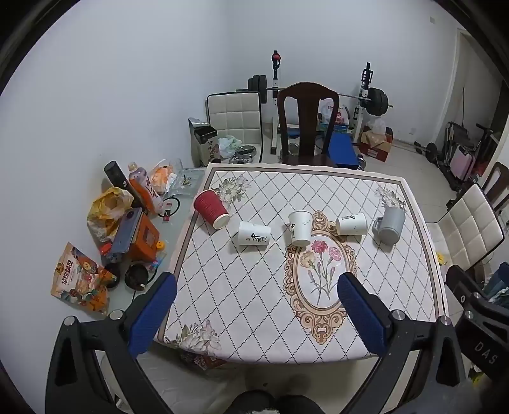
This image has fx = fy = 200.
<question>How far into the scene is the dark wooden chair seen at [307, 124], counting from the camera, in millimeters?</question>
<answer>Roughly 1199 mm.</answer>
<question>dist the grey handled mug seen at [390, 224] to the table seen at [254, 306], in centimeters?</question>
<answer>It's about 46.6 cm.</answer>
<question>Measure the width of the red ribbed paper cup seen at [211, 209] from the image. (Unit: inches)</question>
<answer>Around 3.1 in, I'd say.</answer>
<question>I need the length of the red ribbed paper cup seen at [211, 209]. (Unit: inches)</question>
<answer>About 5.2 in.</answer>
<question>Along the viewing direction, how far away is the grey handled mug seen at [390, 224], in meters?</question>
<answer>Estimated at 0.498 m.</answer>
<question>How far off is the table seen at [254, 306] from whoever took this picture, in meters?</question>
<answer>About 0.466 m from the camera.</answer>
